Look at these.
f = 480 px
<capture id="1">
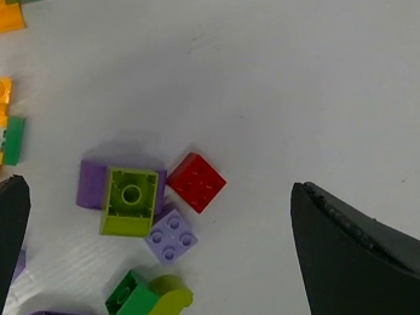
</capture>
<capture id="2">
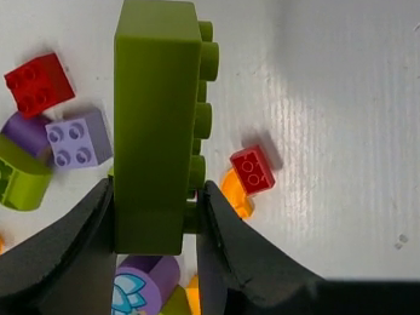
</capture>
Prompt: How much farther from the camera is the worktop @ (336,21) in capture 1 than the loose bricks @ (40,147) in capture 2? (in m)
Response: 0.087 m.

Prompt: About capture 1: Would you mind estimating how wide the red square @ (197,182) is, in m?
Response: ~0.036 m.

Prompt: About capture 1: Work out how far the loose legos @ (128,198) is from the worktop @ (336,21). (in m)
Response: ~0.227 m.

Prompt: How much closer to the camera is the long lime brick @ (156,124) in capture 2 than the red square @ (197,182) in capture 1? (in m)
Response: 0.234 m.

